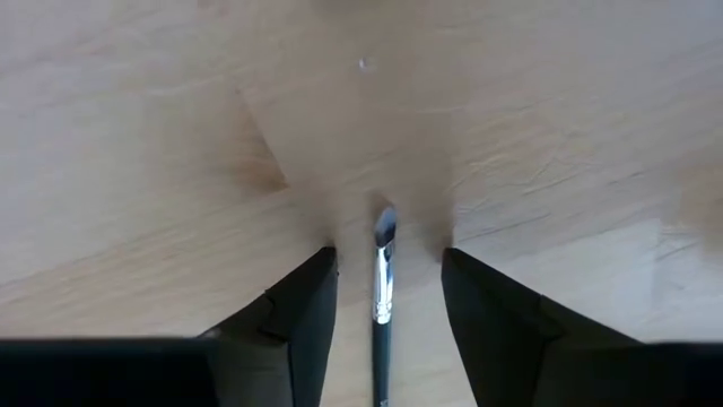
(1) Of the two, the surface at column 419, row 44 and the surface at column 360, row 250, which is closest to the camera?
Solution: The surface at column 419, row 44 is nearer.
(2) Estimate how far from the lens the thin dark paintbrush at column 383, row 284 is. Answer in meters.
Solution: It's roughly 0.111 m from the lens.
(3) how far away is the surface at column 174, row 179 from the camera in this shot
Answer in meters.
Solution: 0.092 m, roughly.
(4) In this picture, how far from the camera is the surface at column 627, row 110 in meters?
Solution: Close to 0.089 m.
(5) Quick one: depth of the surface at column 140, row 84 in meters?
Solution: Roughly 0.080 m.
